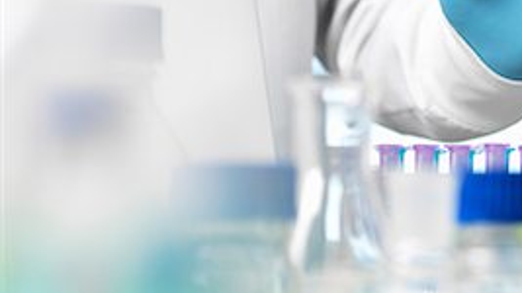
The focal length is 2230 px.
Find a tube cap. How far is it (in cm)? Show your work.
Position in the image: (235, 192)
Endpoints: (173, 192), (294, 192)
Apparent size = 294 − 173 = 121 px
Actual size ≈ 5.0 cm
Distance = focal length × actual size / apparent size = 2230 × 5.0 / 121 = 92.1 cm
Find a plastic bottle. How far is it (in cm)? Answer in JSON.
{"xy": [235, 268], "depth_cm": 91.4}
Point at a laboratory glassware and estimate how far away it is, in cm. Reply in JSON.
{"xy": [331, 209], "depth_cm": 100.3}
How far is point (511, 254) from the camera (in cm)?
94.6
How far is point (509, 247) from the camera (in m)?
0.945
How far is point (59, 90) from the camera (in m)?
0.909
